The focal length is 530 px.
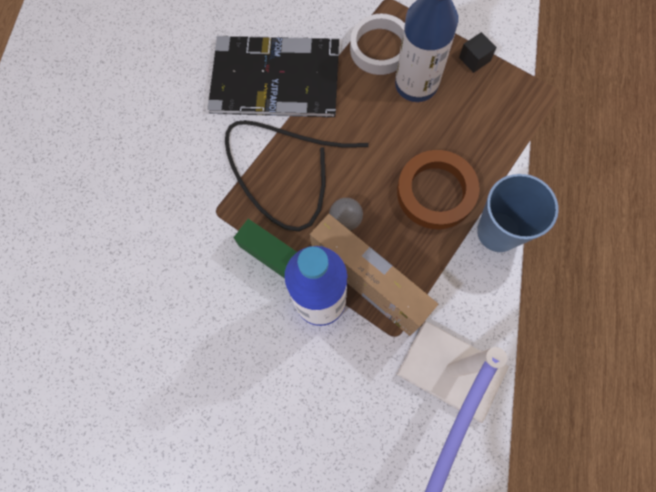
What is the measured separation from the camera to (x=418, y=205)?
2.436 ft

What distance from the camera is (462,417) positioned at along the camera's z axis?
0.490m

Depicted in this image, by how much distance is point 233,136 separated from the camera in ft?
2.644

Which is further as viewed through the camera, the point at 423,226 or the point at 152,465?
the point at 423,226

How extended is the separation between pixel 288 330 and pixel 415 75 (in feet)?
1.299

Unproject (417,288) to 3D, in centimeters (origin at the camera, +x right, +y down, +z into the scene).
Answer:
(10.6, 5.1, 63.7)

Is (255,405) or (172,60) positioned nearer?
(255,405)

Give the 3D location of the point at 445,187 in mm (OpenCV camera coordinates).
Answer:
(169, -84, 775)

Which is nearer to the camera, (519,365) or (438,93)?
(438,93)

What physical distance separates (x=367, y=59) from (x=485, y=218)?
313 millimetres

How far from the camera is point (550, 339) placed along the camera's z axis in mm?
1625

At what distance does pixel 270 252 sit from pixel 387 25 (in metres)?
0.417

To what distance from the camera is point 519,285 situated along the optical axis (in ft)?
2.404

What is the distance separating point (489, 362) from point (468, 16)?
0.599 meters

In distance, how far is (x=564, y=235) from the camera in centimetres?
171.5

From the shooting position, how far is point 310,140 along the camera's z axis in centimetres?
79.4

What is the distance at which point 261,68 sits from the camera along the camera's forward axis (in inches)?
32.48
